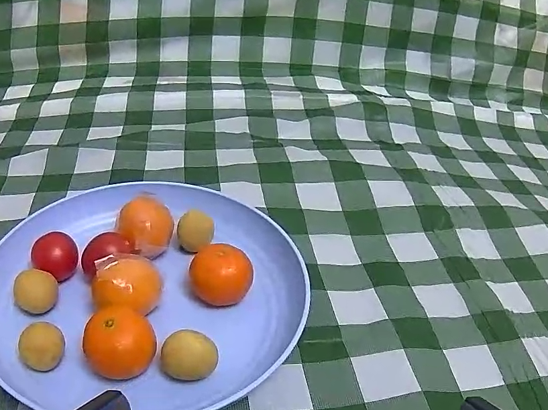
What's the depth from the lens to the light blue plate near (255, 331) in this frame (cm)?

28.1 centimetres

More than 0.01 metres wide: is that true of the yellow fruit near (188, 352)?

yes

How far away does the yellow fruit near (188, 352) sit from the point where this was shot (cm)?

24.4 centimetres

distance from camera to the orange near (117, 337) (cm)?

23.4 centimetres

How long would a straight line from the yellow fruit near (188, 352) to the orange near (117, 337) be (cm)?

3.6 centimetres

